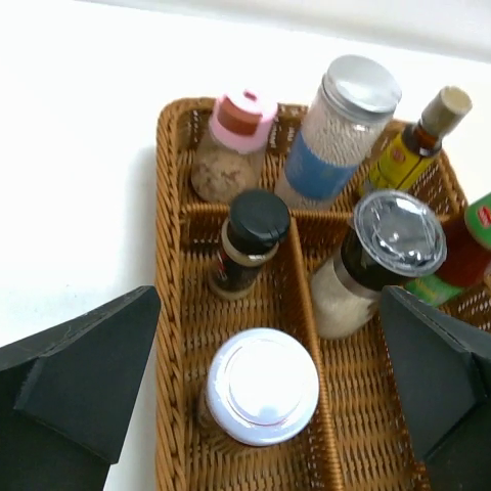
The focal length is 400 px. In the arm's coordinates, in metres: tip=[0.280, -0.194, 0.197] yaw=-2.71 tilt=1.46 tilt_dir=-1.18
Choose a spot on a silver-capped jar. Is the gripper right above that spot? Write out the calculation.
Silver-capped jar: at (359, 94)
Where the gripper would land: (225, 359)
Gap right in the image: about 0.068 m
Gap up in the image: about 0.170 m
Image right, in the arm's axes = (cos(yaw), sin(yaw)) = (cos(-2.71), sin(-2.71)) = (-0.908, -0.418)
Image up, in the arm's axes = (-sin(yaw), cos(yaw)) = (0.418, -0.908)
Move = gap right * image right + gap up * image up = 0.068 * (-0.908, -0.418) + 0.170 * (0.418, -0.908) = (0.009, -0.183) m
New position = tip + move = (0.280, -0.194) + (0.009, -0.183) = (0.289, -0.377) m
Length of the move = sqrt(0.009^2 + (-0.183)^2) = 0.183 m
Lined up (within 0.02 m)? 0.183 >= 0.02, so no
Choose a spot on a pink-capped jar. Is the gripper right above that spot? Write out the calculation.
Pink-capped jar: at (227, 168)
Where the gripper would land: (225, 359)
Gap right in the image: about -0.004 m
Gap up in the image: about 0.170 m
Image right, in the arm's axes = (cos(yaw), sin(yaw)) = (cos(-2.71), sin(-2.71)) = (-0.908, -0.418)
Image up, in the arm's axes = (-sin(yaw), cos(yaw)) = (0.418, -0.908)
Move = gap right * image right + gap up * image up = -0.004 * (-0.908, -0.418) + 0.170 * (0.418, -0.908) = (0.075, -0.153) m
New position = tip + move = (0.280, -0.194) + (0.075, -0.153) = (0.355, -0.347) m
Length of the move = sqrt(0.075^2 + (-0.153)^2) = 0.170 m
Lined up (within 0.02 m)? 0.170 >= 0.02, so no
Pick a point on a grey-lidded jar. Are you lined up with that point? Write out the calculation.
Grey-lidded jar: at (395, 244)
Where the gripper would land: (225, 359)
Gap right in the image: about 0.091 m
Gap up in the image: about 0.067 m
Image right, in the arm's axes = (cos(yaw), sin(yaw)) = (cos(-2.71), sin(-2.71)) = (-0.908, -0.418)
Image up, in the arm's axes = (-sin(yaw), cos(yaw)) = (0.418, -0.908)
Move = gap right * image right + gap up * image up = 0.091 * (-0.908, -0.418) + 0.067 * (0.418, -0.908) = (-0.055, -0.099) m
New position = tip + move = (0.280, -0.194) + (-0.055, -0.099) = (0.225, -0.293) m
Length of the move = sqrt((-0.055)^2 + (-0.099)^2) = 0.113 m
Lined up (within 0.02 m)? 0.113 >= 0.02, so no
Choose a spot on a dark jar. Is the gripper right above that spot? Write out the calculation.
Dark jar: at (257, 225)
Where the gripper would land: (225, 359)
Gap right in the image: about 0.012 m
Gap up in the image: about 0.083 m
Image right, in the arm's axes = (cos(yaw), sin(yaw)) = (cos(-2.71), sin(-2.71)) = (-0.908, -0.418)
Image up, in the arm's axes = (-sin(yaw), cos(yaw)) = (0.418, -0.908)
Move = gap right * image right + gap up * image up = 0.012 * (-0.908, -0.418) + 0.083 * (0.418, -0.908) = (0.024, -0.080) m
New position = tip + move = (0.280, -0.194) + (0.024, -0.080) = (0.304, -0.274) m
Length of the move = sqrt(0.024^2 + (-0.080)^2) = 0.084 m
Lined up (within 0.02 m)? 0.084 >= 0.02, so no
